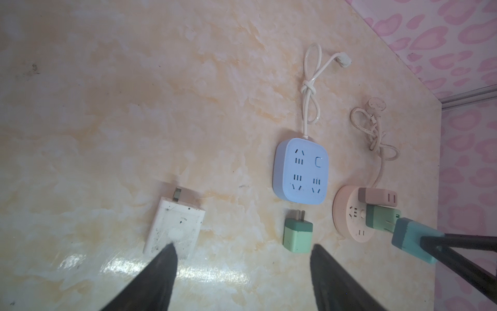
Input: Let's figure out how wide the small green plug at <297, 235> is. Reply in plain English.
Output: The real width of the small green plug at <297, 235> is roughly 4.6 cm.
